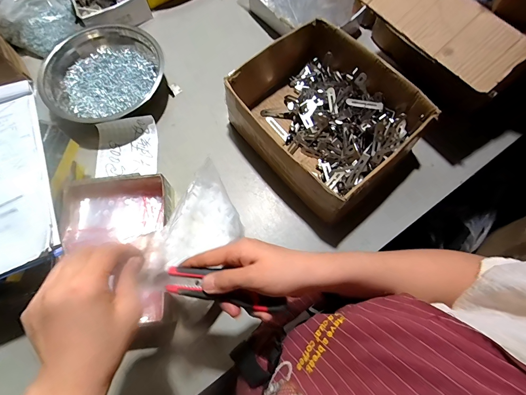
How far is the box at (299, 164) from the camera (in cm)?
58.4
